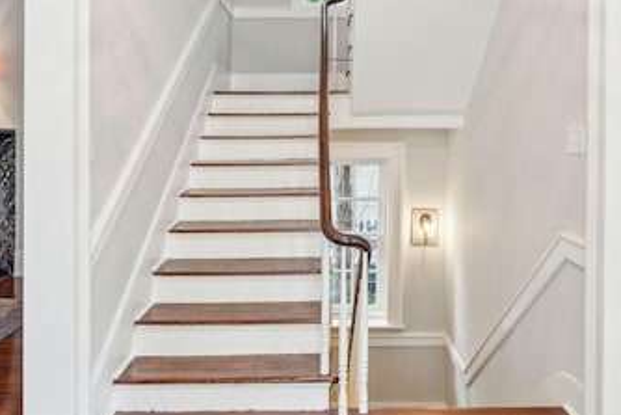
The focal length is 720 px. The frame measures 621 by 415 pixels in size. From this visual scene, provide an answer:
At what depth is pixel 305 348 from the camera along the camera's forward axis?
3227mm

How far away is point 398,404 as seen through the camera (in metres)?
6.13

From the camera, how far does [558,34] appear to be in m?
2.88

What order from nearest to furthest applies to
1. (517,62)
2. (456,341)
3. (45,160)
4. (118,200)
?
1. (45,160)
2. (118,200)
3. (517,62)
4. (456,341)

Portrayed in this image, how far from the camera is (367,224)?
622 centimetres

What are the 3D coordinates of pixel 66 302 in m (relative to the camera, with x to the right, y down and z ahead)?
(-0.83, 0.32, 2.54)

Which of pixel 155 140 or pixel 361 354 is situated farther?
pixel 155 140

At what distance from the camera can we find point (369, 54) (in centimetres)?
424

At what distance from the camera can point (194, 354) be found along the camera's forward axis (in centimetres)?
324

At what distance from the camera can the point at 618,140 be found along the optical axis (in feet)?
8.07

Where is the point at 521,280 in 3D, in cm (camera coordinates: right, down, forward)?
(105, 36, 360)

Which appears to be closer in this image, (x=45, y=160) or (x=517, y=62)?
(x=45, y=160)

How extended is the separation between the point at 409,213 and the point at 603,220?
3501 millimetres

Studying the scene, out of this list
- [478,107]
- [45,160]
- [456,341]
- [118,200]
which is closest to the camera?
[45,160]

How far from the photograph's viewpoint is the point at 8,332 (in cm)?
425

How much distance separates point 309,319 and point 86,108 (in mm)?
1334

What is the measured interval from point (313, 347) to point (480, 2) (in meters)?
2.01

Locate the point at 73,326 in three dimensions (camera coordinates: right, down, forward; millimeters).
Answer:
(-810, 402, 2559)

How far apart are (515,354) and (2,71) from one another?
14.5 ft

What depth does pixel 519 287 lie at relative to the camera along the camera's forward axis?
363 centimetres

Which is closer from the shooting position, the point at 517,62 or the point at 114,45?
the point at 114,45

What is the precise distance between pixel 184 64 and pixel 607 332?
279 centimetres

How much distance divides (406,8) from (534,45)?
34.8 inches
